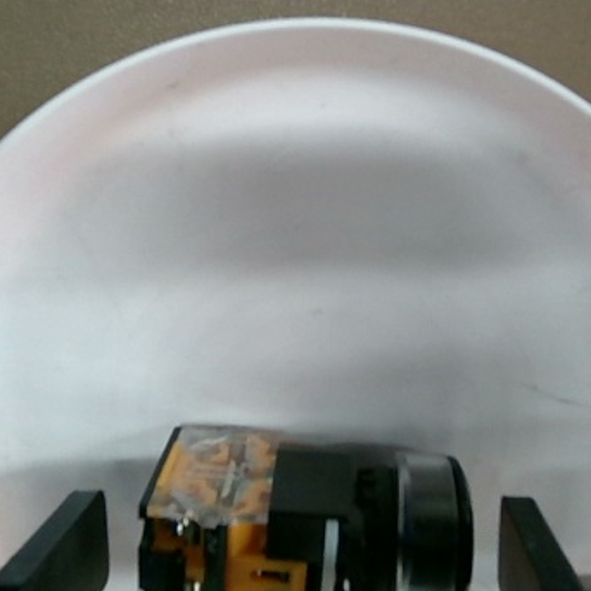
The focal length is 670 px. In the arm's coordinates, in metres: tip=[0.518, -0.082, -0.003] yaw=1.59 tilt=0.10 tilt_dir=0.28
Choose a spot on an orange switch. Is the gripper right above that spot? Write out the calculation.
Orange switch: at (298, 529)
Going straight down, the gripper lands at: (309, 512)
Error right in the picture ~ -0.001 m
Error up in the picture ~ 0.017 m (measured parallel to the ground, though from here the point appears below the landing spot)
Picture right, in the arm's axes = (cos(yaw), sin(yaw)) = (cos(1.59), sin(1.59)) = (-0.019, 1.000)
Picture up, in the arm's axes = (-sin(yaw), cos(yaw)) = (-1.000, -0.019)
Move = error right * picture right + error up * picture up = -0.001 * (-0.019, 1.000) + 0.017 * (-1.000, -0.019) = (-0.017, -0.001) m
New position = tip + move = (0.518, -0.082) + (-0.017, -0.001) = (0.501, -0.083) m
Distance to move = sqrt((-0.017)**2 + (-0.001)**2) = 0.017 m
Lined up (within 0.02 m)? 0.017 < 0.02, so yes
